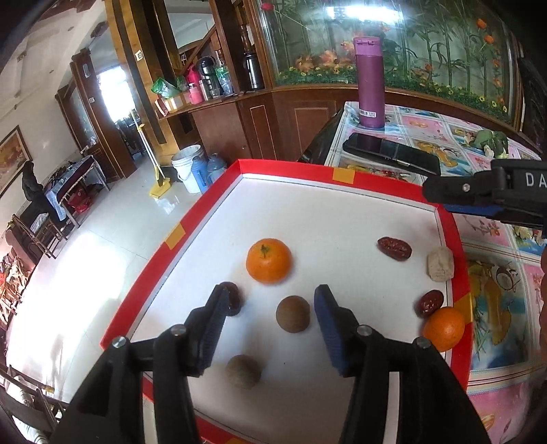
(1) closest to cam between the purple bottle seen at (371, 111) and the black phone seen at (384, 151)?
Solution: the black phone
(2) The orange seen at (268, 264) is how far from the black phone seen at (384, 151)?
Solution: 0.274 metres
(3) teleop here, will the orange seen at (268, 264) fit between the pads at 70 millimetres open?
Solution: yes
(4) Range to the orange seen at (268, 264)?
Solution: 0.146 metres
